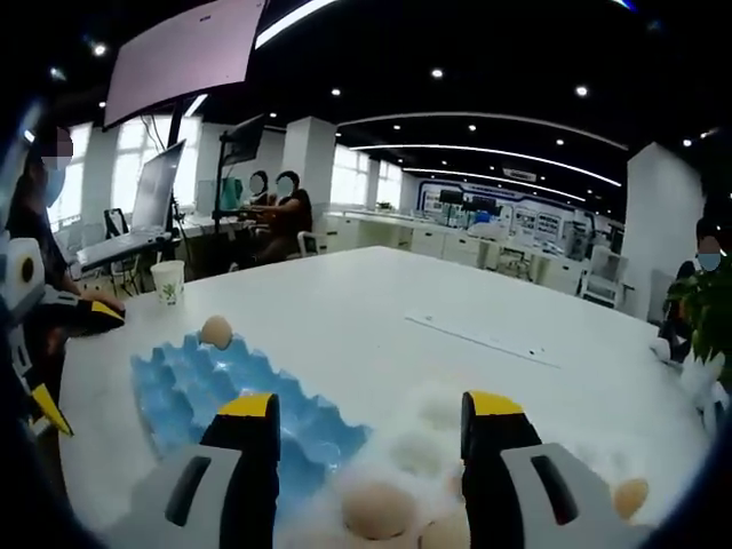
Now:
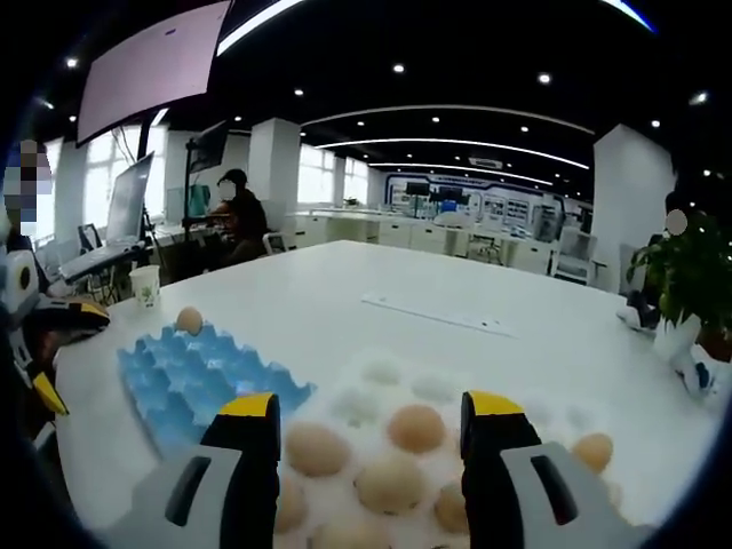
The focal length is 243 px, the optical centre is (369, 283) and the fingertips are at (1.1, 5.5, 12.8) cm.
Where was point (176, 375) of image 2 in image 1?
[201, 402]
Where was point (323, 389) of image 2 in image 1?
[365, 426]
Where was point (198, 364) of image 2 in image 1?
[228, 389]
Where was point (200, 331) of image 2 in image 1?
[229, 344]
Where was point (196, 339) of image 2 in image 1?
[224, 354]
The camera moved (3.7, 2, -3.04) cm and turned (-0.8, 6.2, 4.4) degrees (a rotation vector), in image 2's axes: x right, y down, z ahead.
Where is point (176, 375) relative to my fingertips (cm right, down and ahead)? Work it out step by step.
Same point in image 1: (201, 402)
Lens distortion: too large to triangulate
Depth by eye ≈ 17.1 cm
Right of the camera ≈ -19.2 cm
Down from the camera ≈ 9.1 cm
Offset = (right, down, depth) − fingertips = (-19.2, 9.1, 17.1) − (1.1, 5.5, 12.8) = (-20.3, 3.6, 4.3) cm
If I closed now, would that point be between the fingertips? no
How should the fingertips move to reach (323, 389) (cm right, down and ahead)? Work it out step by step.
Same point in image 1: (365, 426)
Lens distortion: too large to triangulate
Depth by eye ≈ 19.5 cm
Right of the camera ≈ -4.1 cm
Down from the camera ≈ 9.2 cm
Offset = (right, down, depth) − fingertips = (-4.1, 9.2, 19.5) − (1.1, 5.5, 12.8) = (-5.2, 3.7, 6.7) cm
If I closed now, would that point be between the fingertips? no
